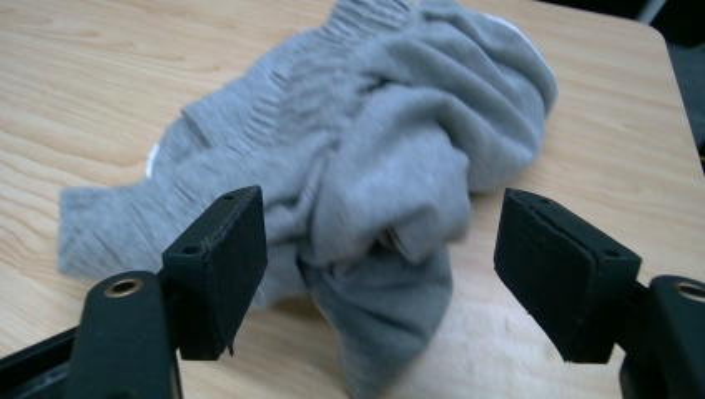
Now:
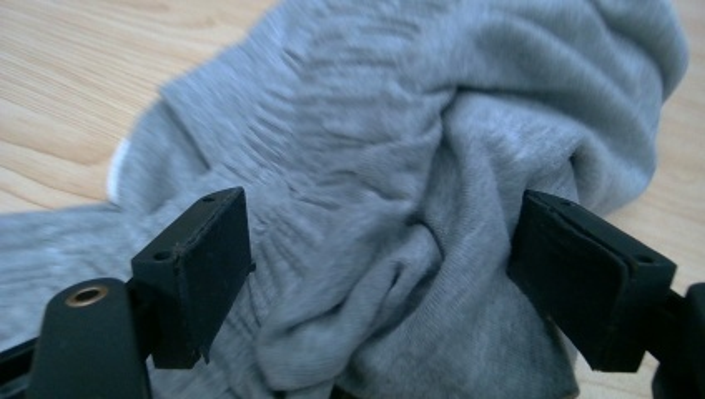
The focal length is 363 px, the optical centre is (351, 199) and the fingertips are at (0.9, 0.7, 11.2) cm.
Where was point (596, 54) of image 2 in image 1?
[483, 71]
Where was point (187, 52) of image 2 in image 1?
[199, 89]
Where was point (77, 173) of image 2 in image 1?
[115, 172]
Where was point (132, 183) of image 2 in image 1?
[162, 171]
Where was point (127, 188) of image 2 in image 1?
[158, 174]
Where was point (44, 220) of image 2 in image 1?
[100, 191]
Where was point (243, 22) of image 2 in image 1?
[242, 68]
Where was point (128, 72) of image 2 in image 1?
[154, 103]
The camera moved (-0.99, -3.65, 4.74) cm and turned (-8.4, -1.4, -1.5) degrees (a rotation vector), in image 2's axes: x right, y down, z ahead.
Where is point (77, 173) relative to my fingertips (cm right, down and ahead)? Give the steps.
In image 1: (115, 172)
Lens distortion: small
With the camera's turn undone = (115, 172) rotated by (8.4, 1.4, 1.5) degrees = (124, 112)
Shift in y = 112 − 173 = -61 px
Pixels from centre = 112 − 199 = -87 px
Depth = (focal length × move down − pixels from centre × move ahead) / shift = (363 × (-3.65) − (-87) × 4.74) / (-61) = (-1324.95 − (-412.38)) / (-61) = -912.57 / (-61) = 15.0 cm
Right of the camera ≈ -11.5 cm
Down from the camera ≈ -1.1 cm
Offset = (right, down, depth) − fingertips = (-11.5, -1.1, 15.0) − (0.9, 0.7, 11.2) = (-12.4, -1.8, 3.8) cm
Between the fingers? no
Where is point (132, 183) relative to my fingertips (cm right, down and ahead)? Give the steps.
In image 1: (162, 171)
Lens distortion: small
With the camera's turn undone = (162, 171) rotated by (8.4, 1.4, 1.5) degrees = (170, 112)
Shift in y = 112 − 183 = -71 px
Pixels from centre = 112 − 199 = -87 px
Depth = (focal length × move down − pixels from centre × move ahead) / shift = (363 × (-3.65) − (-87) × 4.74) / (-71) = (-1324.95 − (-412.38)) / (-71) = -912.57 / (-71) = 12.9 cm
Right of the camera = (x − centre x) × depth / focal length = (132 − 351) × 12.9 / 363 = -7.8 cm
Down from the camera = (y − centre y) × depth / focal length = (183 − 199) × 12.9 / 363 = -0.6 cm
Offset = (right, down, depth) − fingertips = (-7.8, -0.6, 12.9) − (0.9, 0.7, 11.2) = (-8.7, -1.3, 1.7) cm
Between the fingers? no
